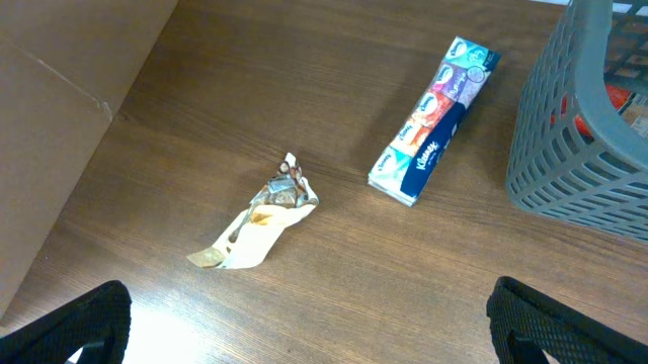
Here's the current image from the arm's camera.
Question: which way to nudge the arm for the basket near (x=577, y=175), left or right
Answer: right

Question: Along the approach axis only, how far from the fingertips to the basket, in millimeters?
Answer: 192

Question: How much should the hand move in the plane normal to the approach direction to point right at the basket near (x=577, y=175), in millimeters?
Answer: right: 225, down: 49

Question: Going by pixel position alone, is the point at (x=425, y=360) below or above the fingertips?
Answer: below

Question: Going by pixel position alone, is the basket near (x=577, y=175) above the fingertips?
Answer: yes

